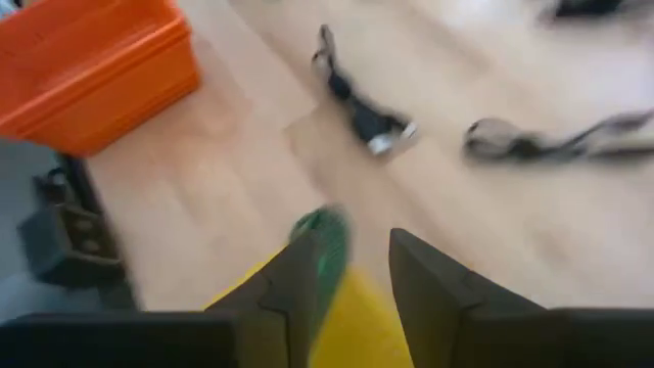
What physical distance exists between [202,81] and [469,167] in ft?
0.813

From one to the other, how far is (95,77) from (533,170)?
1.052 feet

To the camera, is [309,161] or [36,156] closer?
[309,161]

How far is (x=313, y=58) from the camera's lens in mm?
307

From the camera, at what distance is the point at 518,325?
0.048 metres

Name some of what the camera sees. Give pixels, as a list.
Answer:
- cable [324, 234]

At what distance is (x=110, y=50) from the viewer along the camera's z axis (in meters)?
0.317

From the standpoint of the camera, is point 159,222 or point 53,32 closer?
point 159,222

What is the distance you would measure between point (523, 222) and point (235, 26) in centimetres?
31.7

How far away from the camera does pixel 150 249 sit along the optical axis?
0.249m

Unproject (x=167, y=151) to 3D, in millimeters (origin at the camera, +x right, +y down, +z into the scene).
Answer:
(-135, -30, 284)

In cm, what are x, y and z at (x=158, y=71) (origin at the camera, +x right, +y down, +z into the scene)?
(-13.1, -9.2, 26.1)

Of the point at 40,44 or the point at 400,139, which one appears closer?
the point at 400,139

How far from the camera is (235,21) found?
341 millimetres

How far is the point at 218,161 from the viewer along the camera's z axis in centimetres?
27.4

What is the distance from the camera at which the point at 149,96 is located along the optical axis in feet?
0.904

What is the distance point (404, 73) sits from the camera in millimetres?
288

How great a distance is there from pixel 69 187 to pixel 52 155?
0.045 m
